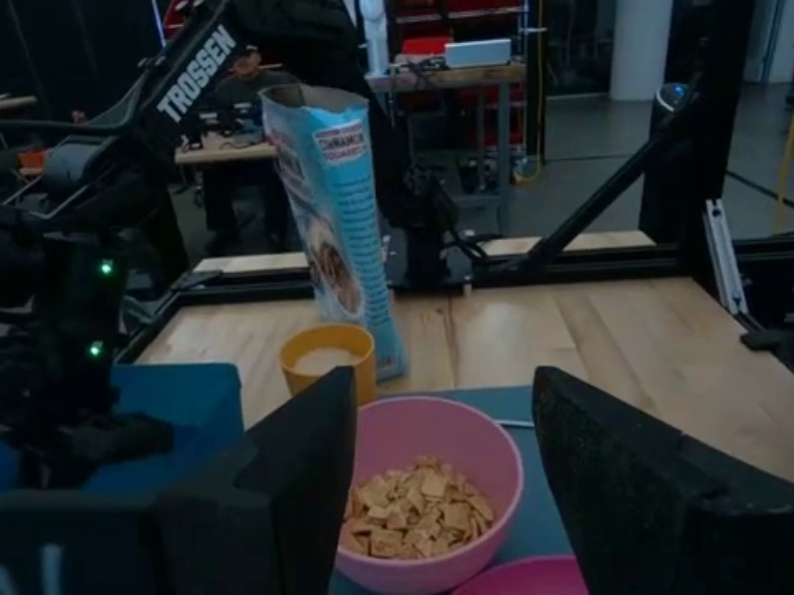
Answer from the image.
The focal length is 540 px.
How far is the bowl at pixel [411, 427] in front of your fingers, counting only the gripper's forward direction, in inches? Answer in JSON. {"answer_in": 10}
